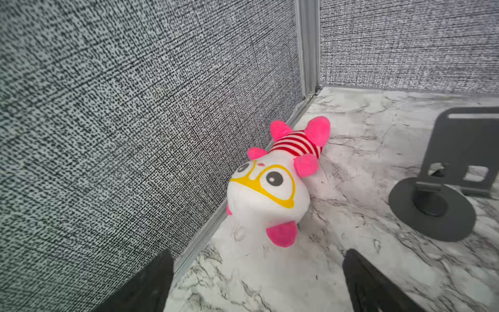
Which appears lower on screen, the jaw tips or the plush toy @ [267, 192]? the jaw tips
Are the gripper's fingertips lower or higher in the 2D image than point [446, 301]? higher
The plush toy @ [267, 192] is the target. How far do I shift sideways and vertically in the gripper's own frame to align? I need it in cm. 1.6 right, 4.5 down
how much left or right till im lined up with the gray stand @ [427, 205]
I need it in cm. 22.4 right
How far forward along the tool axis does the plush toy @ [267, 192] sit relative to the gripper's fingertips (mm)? 118
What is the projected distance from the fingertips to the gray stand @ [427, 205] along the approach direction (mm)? 115
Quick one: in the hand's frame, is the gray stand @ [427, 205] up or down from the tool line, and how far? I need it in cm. 6.3 down
